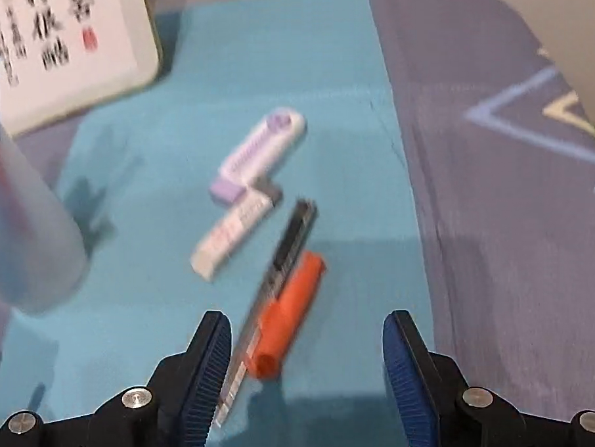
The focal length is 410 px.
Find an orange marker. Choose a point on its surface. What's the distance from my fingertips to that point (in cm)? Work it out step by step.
Where the fingertips would meet: at (311, 327), depth ≈ 12.9 cm
Orange marker: at (280, 319), depth ≈ 18.3 cm
Ahead = object depth - fingertip depth = 18.3 - 12.9 = 5.4 cm
Right of the fingertips ≈ -1.4 cm
Down from the fingertips ≈ 1.1 cm
Total distance = √(ahead² + right² + down²) = √(5.4² + (-1.4)² + 1.1²) = 5.7 cm
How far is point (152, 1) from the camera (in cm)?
58.0
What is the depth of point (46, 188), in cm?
19.7
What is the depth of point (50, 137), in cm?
29.7
